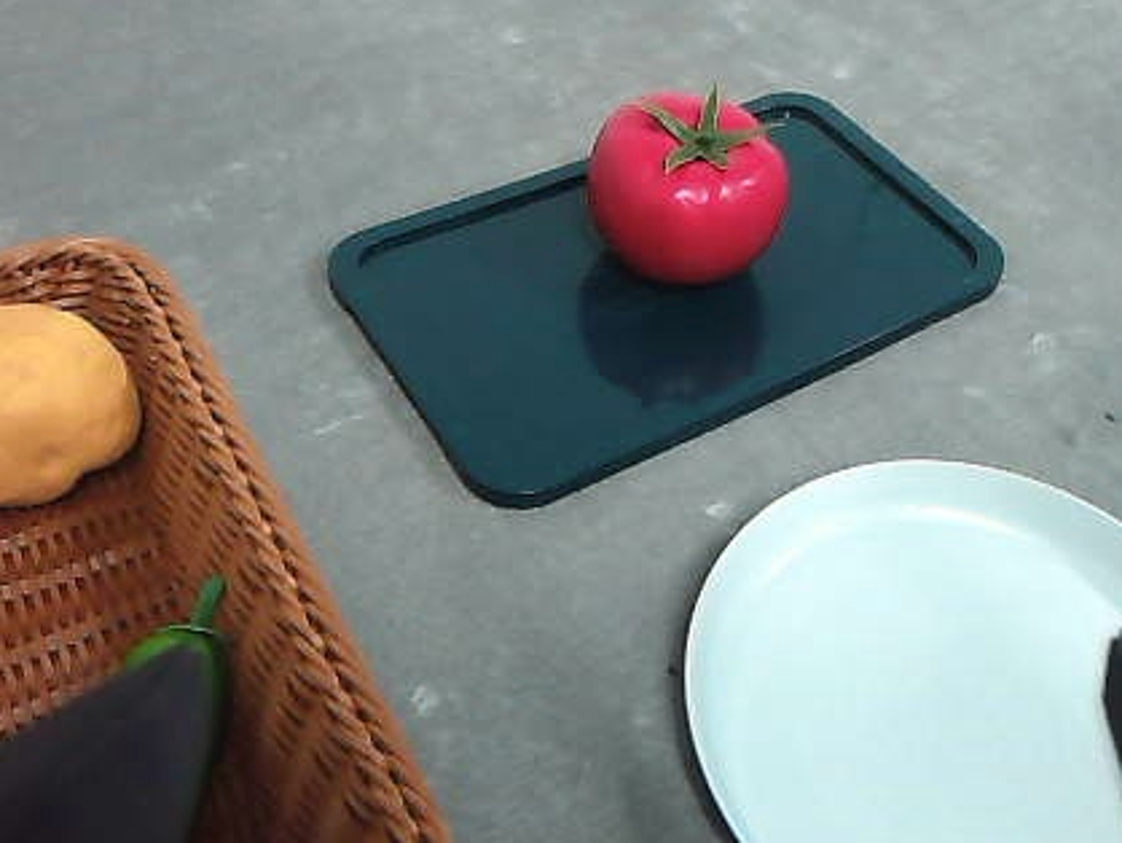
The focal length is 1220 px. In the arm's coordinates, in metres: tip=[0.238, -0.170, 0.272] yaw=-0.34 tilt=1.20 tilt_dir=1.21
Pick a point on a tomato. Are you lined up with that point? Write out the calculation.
Tomato: pixel (688, 186)
Spot straight below the gripper: below the image
Error right in the image ≈ 0.017 m
Error up in the image ≈ 0.336 m
Image right, in the arm's axes = (cos(yaw), sin(yaw)) = (cos(-0.34), sin(-0.34)) = (0.943, -0.333)
Image up, in the arm's axes = (-sin(yaw), cos(yaw)) = (0.333, 0.943)
Move = error right × image right + error up × image up = 0.017 × (0.943, -0.333) + 0.336 × (0.333, 0.943) = (0.128, 0.311) m
Target = tip + move = (0.238, -0.170) + (0.128, 0.311) = (0.366, 0.141) m
Length of the move = √(0.128² + 0.311²) = 0.336 m
Lined up (within 0.02 m)? 0.336 ≥ 0.02, so no
